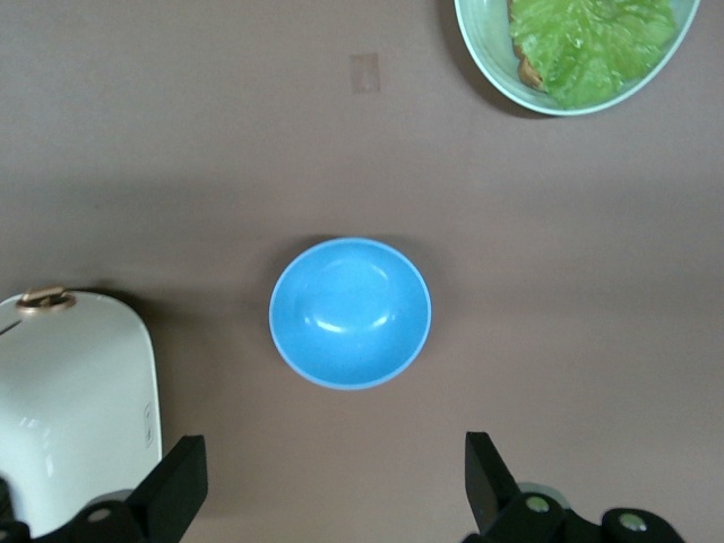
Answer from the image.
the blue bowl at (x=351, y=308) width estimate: 135 millimeters
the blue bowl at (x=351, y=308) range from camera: 407 millimeters
